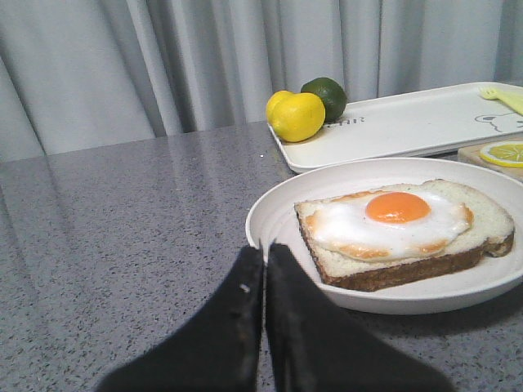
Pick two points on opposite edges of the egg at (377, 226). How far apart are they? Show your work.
Real size ≈ 10.4 cm
Opposite edges: (308, 229), (472, 222)
Size in pixels = √((472 - 308)² + (229 - 222)²) = 164 px
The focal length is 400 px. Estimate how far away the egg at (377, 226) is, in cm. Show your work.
Depth = focal length · real size / size in pixels = 400 · 10.4 / 164 = 25.4 cm
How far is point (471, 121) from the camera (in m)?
0.523
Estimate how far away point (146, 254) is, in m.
0.329
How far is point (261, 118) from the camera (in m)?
0.719
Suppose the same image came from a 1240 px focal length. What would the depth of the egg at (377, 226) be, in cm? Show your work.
Depth = focal length · real size / size in pixels = 1240 · 10.4 / 164 = 78.6 cm
